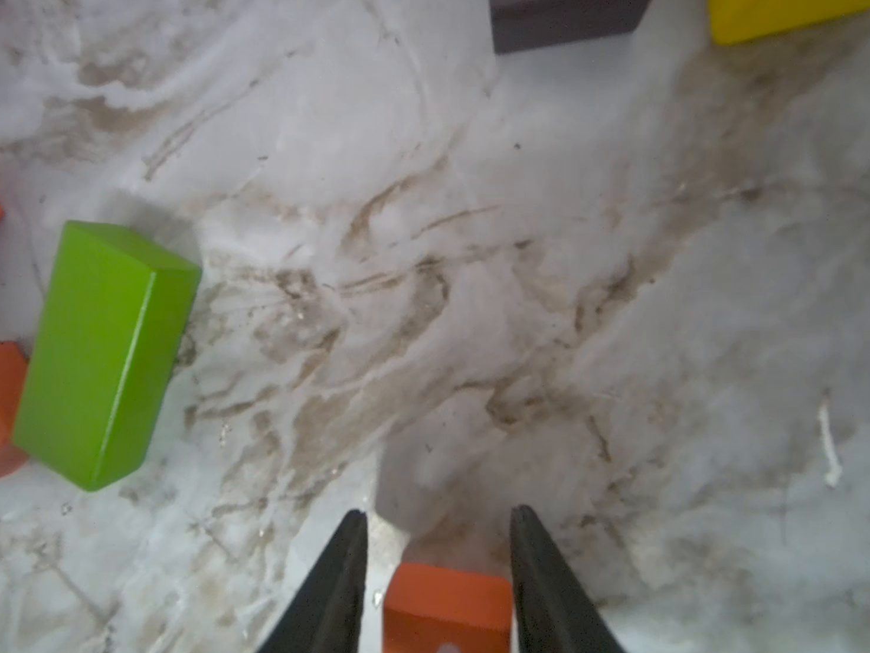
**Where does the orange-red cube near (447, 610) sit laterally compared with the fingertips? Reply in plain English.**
The off-center distance of the orange-red cube near (447, 610) from the gripper centerline is 1mm right.

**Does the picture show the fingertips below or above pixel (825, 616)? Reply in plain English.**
In the picture, the fingertips are above pixel (825, 616).

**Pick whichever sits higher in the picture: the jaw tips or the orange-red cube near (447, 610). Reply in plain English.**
In the picture, the jaw tips appear higher than the orange-red cube near (447, 610).

